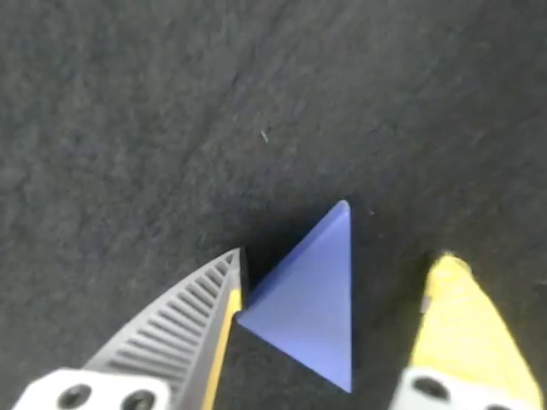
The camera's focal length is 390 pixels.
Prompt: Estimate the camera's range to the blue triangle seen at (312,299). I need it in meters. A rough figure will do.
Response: about 0.11 meters

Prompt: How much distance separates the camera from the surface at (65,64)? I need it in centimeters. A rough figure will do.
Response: about 10 centimeters

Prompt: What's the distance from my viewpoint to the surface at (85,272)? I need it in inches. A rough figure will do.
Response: about 5 inches

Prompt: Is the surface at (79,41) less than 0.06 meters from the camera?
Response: no

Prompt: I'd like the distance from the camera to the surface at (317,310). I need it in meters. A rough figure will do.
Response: about 0.11 meters

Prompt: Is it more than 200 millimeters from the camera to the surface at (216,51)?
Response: no

